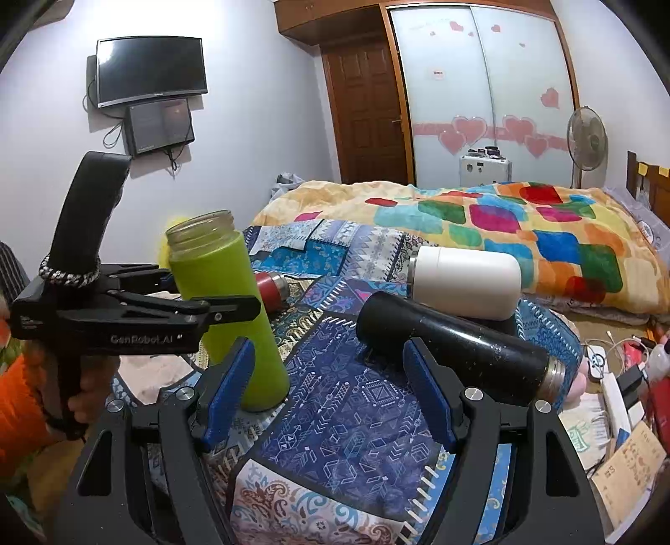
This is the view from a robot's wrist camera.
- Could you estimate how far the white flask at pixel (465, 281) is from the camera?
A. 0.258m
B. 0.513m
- A. 0.258m
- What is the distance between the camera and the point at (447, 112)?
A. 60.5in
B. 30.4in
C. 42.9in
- A. 60.5in
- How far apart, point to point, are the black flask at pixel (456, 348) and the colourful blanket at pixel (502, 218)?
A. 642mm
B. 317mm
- A. 642mm
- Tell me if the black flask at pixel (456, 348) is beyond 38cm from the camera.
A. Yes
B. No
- B. No
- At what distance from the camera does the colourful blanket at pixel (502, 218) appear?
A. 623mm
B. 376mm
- A. 623mm
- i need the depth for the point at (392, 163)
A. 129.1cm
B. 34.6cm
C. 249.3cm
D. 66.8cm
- C. 249.3cm
